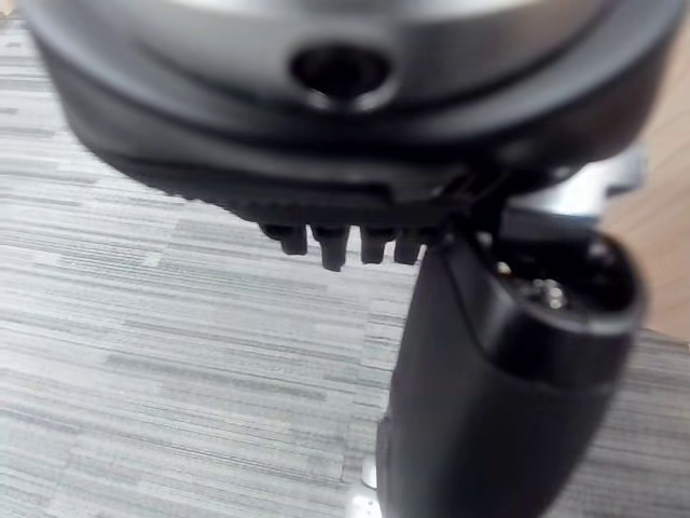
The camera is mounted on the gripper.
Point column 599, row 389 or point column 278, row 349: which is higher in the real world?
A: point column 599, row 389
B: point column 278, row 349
A
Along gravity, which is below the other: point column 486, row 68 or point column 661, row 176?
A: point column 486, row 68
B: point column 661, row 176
B
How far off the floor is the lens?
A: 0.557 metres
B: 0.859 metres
A
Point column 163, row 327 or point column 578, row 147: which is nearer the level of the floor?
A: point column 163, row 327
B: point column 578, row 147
A
